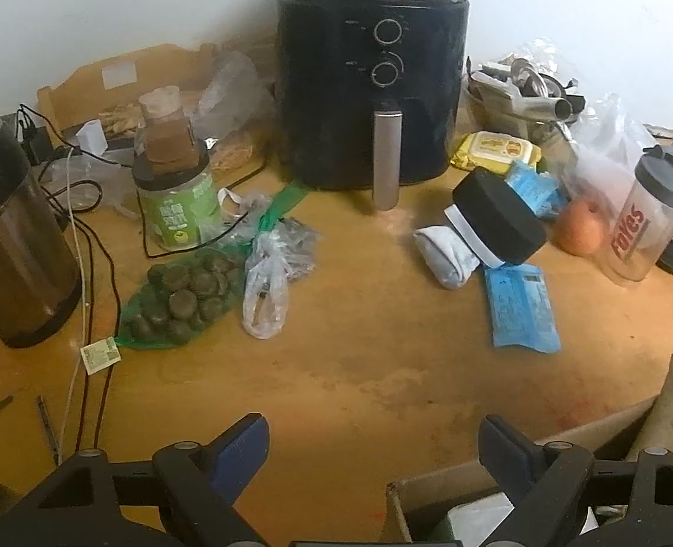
Query: How far from the camera would you say the spot at pixel 545,493 is? Answer in a sentence.
Result: The spot at pixel 545,493 is at a depth of 6.3 cm.
Query: How far does the camera sit from the spot at pixel 465,465? Answer in a sentence.
Result: The range from the camera to the spot at pixel 465,465 is 19.7 cm.
Query: which is nearer, the spot at pixel 226,238 or the spot at pixel 398,413
Answer in a sentence.
Result: In this photo, of the spot at pixel 226,238 and the spot at pixel 398,413, the one closer to the camera is the spot at pixel 398,413.
Query: What depth would a depth sensor at the camera report for the spot at pixel 266,511? Answer in a sentence.
Result: The scene depth at the spot at pixel 266,511 is 32.6 cm.
Query: Determine whether the spot at pixel 297,434 or the spot at pixel 416,523 is closer to the camera. Answer in a sentence.
Result: Looking at the spot at pixel 297,434 and the spot at pixel 416,523, the camera sits closer to the spot at pixel 416,523.
